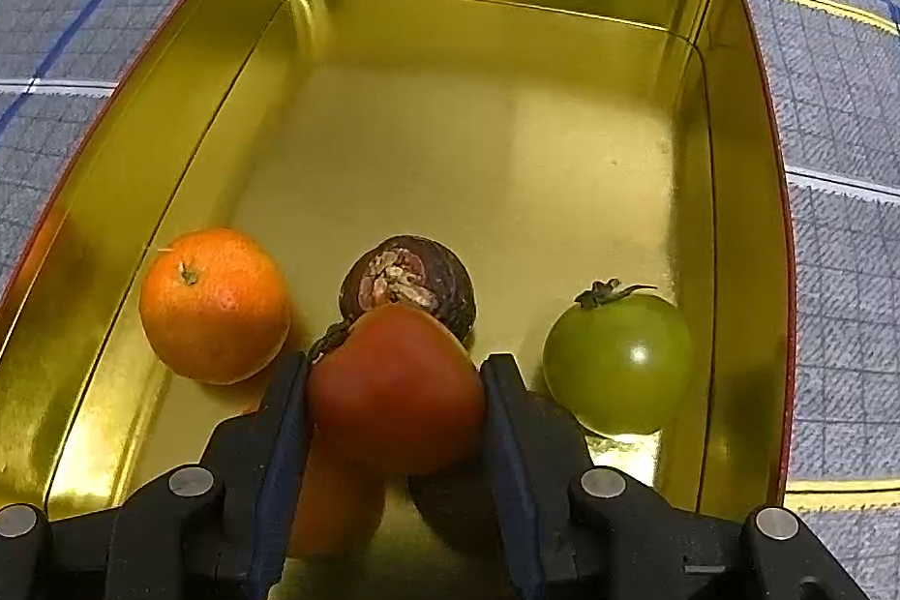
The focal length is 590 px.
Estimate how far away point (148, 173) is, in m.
0.18
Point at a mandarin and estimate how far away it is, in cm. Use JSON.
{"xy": [214, 305], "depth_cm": 13.8}
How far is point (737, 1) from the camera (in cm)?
15.5
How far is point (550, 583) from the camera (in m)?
0.06
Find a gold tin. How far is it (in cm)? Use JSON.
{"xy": [746, 179], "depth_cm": 14.2}
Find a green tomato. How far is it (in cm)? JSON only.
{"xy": [618, 360], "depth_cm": 11.8}
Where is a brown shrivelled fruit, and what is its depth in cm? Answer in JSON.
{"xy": [407, 278], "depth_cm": 14.5}
